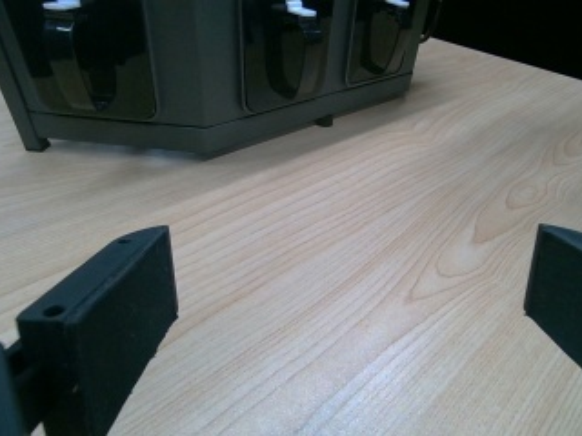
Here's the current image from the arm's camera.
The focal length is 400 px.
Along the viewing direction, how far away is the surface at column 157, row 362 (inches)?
Around 6.8 inches.
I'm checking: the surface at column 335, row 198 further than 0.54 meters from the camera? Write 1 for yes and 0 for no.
0
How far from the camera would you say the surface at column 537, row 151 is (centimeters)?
Close to 35.9 centimeters.
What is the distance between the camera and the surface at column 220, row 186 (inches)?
Around 11.4 inches.
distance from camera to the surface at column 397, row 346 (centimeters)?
Maybe 18.4 centimeters.
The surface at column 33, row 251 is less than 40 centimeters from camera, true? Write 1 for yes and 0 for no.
1
